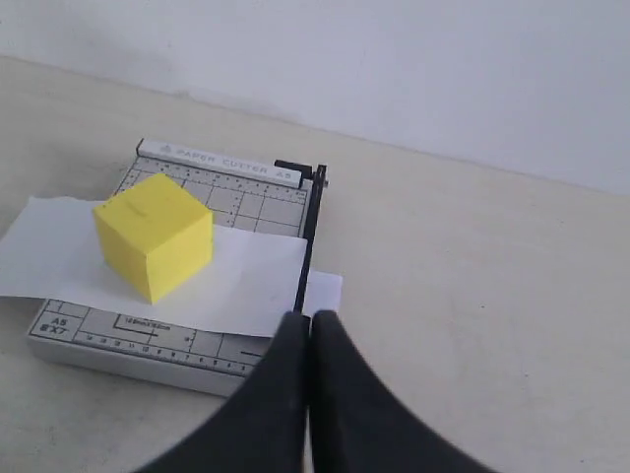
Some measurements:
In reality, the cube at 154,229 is 9.0 centimetres wide.
